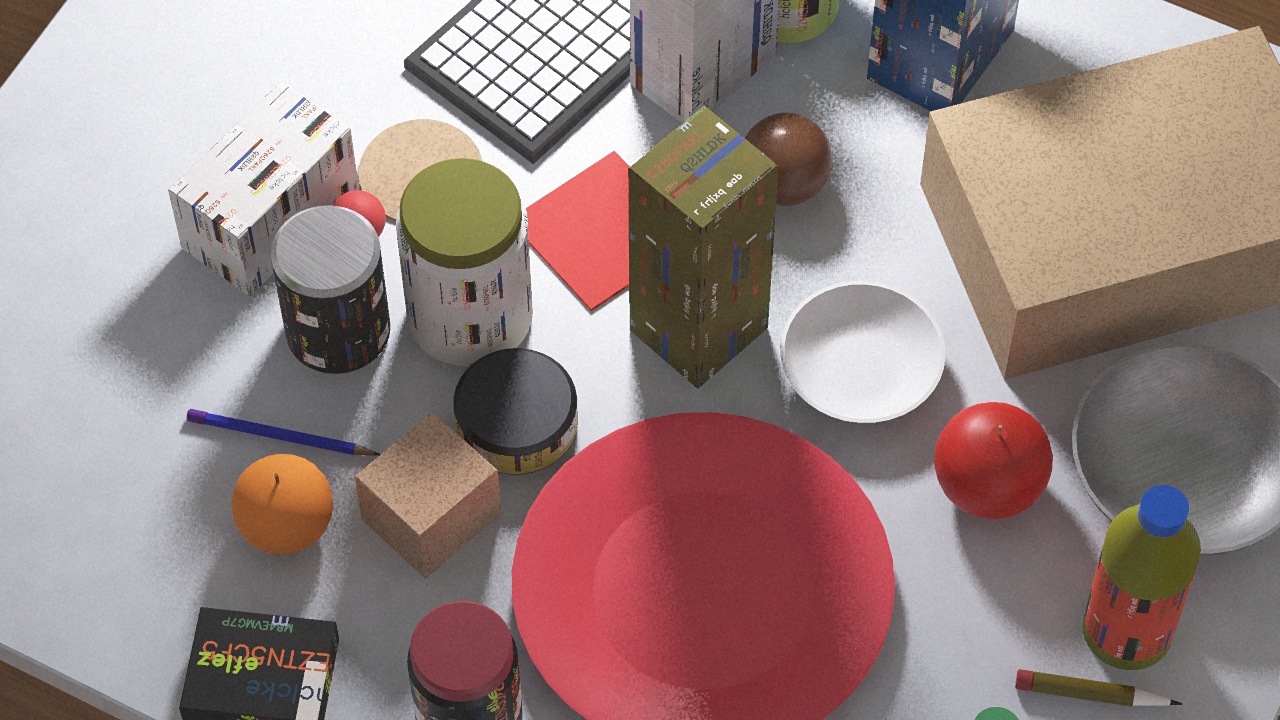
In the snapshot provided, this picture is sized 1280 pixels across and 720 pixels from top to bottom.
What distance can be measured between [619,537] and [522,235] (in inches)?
8.47

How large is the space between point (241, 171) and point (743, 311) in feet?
1.197

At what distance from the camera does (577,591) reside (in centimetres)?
212.8

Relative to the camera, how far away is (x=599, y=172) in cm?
230.4

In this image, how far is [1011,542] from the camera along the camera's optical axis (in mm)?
2154

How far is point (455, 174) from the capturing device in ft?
7.014

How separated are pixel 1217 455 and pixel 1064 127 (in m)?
0.252

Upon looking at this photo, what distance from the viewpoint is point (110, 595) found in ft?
7.003

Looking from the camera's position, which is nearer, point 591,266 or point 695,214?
point 695,214

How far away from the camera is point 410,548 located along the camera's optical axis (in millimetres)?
2119

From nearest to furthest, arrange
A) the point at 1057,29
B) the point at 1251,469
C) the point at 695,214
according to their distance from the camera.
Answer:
the point at 695,214, the point at 1251,469, the point at 1057,29

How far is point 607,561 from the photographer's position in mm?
2143

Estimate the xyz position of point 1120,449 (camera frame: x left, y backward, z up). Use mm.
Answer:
(-331, -2184, -62)

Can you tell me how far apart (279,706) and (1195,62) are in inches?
30.91

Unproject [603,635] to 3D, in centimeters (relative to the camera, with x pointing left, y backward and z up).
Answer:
(2.4, -211.4, -18.4)

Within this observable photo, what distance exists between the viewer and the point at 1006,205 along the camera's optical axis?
218.3cm

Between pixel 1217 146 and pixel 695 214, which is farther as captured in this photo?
pixel 1217 146

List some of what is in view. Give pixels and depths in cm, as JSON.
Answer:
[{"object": "can", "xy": [517, 410], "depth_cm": 216.7}, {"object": "box", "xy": [428, 494], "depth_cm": 210.2}]
